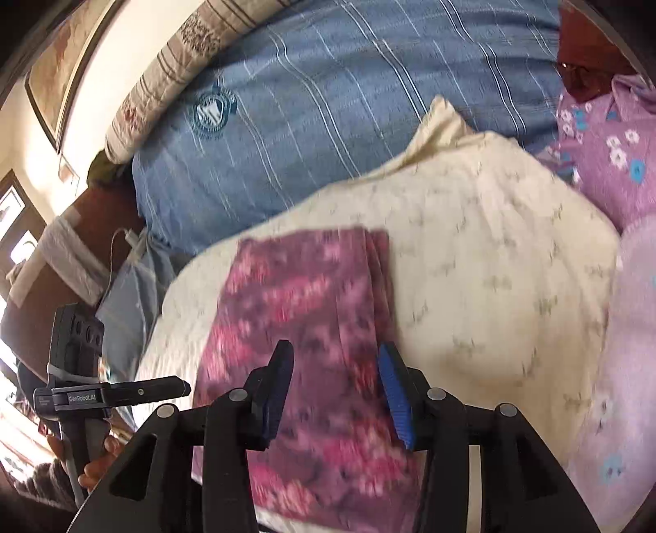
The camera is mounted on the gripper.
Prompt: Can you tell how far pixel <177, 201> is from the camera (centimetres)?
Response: Maybe 59.6 cm.

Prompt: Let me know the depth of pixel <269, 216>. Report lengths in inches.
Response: About 21.3 in.

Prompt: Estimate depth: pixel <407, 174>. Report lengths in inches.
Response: That's 13.3 in.

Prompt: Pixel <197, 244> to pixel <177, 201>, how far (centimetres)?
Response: Straight line: 14.2 cm.

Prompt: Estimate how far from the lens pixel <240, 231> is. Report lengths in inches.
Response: Roughly 23.1 in from the viewpoint.

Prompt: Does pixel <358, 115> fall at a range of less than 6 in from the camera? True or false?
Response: false

